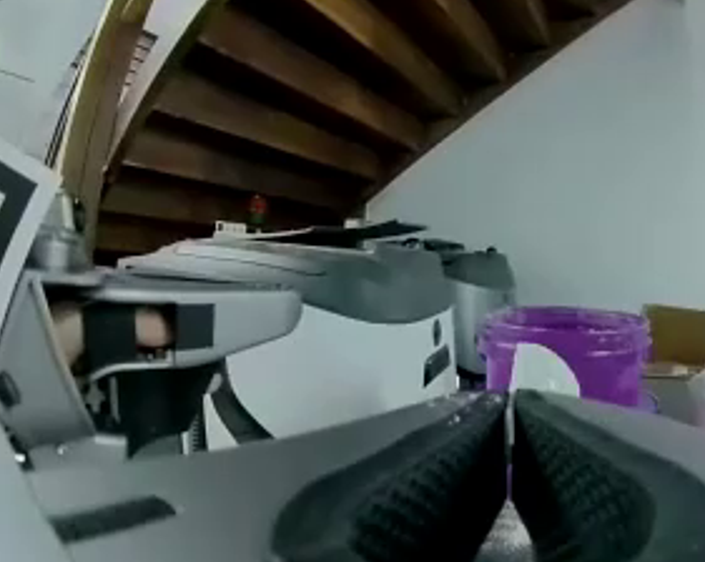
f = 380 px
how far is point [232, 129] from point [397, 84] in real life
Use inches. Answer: Approximately 26.3 inches.
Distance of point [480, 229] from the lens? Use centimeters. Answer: 172.7 centimeters.
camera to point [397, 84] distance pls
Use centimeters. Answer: 144.8 centimeters.
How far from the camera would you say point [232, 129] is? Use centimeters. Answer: About 138.4 centimeters.
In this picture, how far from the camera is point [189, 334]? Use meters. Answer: Somewhere near 0.169 meters.
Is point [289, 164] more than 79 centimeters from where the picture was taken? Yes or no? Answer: Yes
